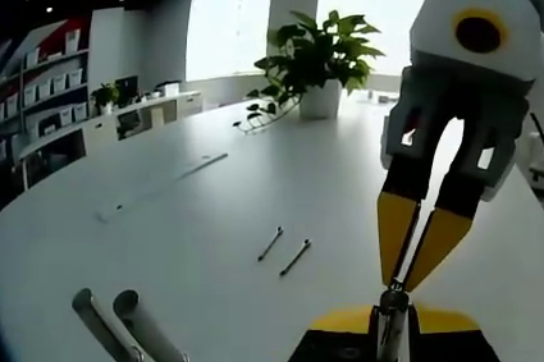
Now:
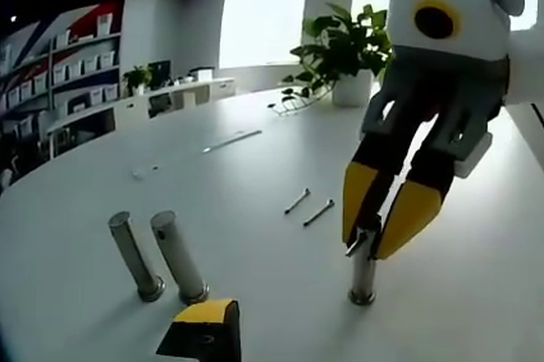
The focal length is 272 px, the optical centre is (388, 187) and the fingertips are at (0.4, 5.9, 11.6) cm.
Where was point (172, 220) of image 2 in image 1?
[135, 301]
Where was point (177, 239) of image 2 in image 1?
[144, 320]
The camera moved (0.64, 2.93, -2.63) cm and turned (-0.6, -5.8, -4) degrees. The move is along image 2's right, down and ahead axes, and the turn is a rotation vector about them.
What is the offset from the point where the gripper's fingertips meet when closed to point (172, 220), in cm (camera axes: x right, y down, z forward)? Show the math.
Same point in image 1: (135, 301)
Lens distortion: too large to triangulate
Depth ≈ 12.2 cm
Right of the camera ≈ -12.7 cm
Down from the camera ≈ 2.0 cm
From the fingertips = (right, down, depth) - fingertips = (-12.7, 2.0, 12.2) - (0.4, 5.9, 11.6) = (-13.1, -3.9, 0.6) cm
Between the fingers? no
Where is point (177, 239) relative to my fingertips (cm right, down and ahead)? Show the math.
Same point in image 1: (144, 320)
Lens distortion: too large to triangulate
Depth ≈ 12.6 cm
Right of the camera ≈ -12.8 cm
Down from the camera ≈ 3.2 cm
From the fingertips = (right, down, depth) - fingertips = (-12.8, 3.2, 12.6) - (0.4, 5.9, 11.6) = (-13.2, -2.7, 1.0) cm
Between the fingers? no
